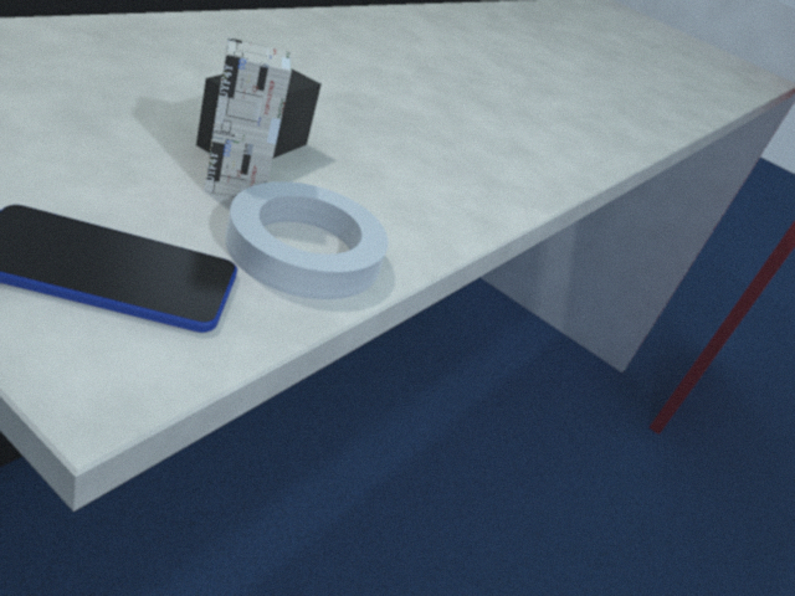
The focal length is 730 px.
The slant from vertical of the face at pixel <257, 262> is 0 degrees.
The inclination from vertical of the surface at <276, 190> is 88 degrees.
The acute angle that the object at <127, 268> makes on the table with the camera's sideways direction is 2 degrees.
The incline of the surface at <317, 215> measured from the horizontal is 90 degrees.
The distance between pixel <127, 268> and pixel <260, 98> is 16 centimetres.
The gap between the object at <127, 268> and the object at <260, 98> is 9 centimetres.
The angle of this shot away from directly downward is 56 degrees.
